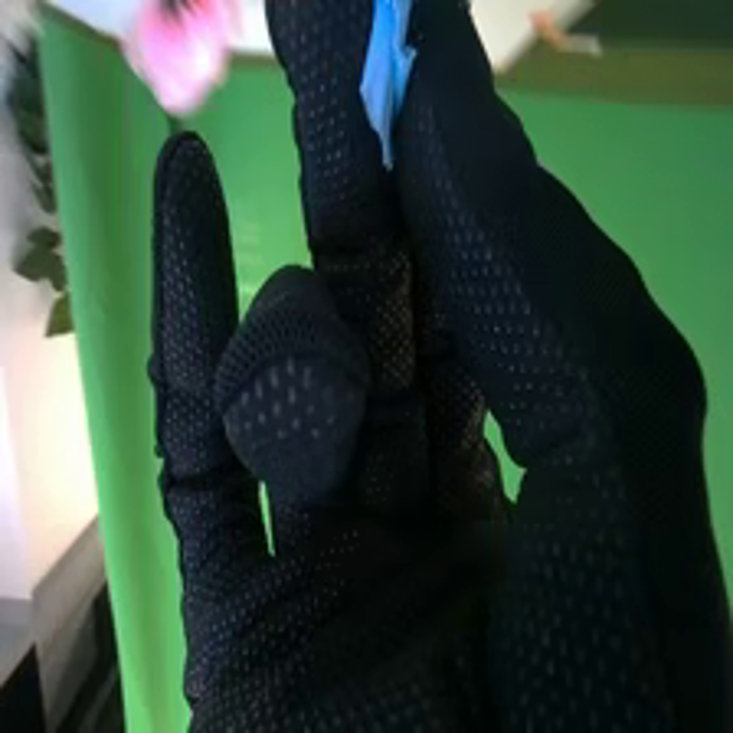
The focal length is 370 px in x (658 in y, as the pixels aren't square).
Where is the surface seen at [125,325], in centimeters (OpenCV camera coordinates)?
(-54.4, -4.8, 81.8)

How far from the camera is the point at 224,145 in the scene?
74.6 cm

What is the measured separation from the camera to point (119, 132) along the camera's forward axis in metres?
0.74

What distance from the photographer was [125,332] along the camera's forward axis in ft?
2.69

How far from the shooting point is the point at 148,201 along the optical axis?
77.9 cm

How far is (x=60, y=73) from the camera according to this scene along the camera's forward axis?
675mm

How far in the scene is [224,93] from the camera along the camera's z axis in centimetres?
72.9

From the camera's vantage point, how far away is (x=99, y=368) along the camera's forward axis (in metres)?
0.82

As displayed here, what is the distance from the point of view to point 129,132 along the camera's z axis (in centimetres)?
74.1

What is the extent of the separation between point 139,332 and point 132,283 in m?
0.06

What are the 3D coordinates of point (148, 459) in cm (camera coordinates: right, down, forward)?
(-52.5, 12.8, 87.1)

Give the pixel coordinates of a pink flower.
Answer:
(181, 53)
